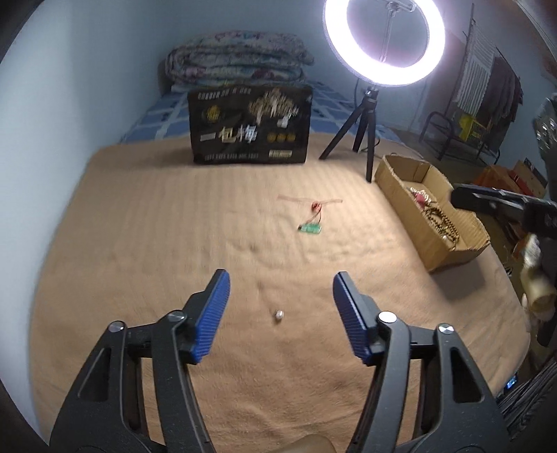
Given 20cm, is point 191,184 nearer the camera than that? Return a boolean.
False
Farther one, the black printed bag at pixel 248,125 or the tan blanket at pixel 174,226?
The black printed bag is further away.
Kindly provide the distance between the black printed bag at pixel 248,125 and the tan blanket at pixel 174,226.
Just about 23.3cm.
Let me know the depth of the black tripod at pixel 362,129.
45.9cm or so.
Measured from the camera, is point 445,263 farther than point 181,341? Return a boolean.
True
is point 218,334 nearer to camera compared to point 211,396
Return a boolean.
False
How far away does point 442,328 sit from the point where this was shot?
Estimated at 6.0cm.
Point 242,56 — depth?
About 80.5cm from the camera.
